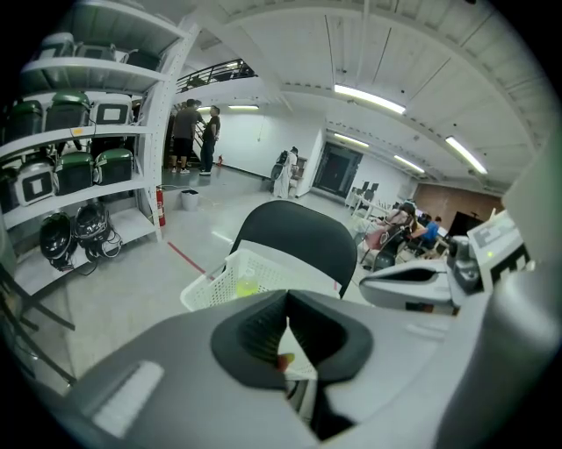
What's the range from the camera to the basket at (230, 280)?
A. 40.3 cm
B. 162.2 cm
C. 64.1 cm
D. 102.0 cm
A.
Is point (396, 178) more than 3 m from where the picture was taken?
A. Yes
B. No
A.
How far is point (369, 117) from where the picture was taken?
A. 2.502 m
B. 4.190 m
A.
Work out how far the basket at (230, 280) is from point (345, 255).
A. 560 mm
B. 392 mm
B.
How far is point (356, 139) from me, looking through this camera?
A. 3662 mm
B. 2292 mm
A.
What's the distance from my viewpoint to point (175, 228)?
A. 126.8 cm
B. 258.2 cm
A.
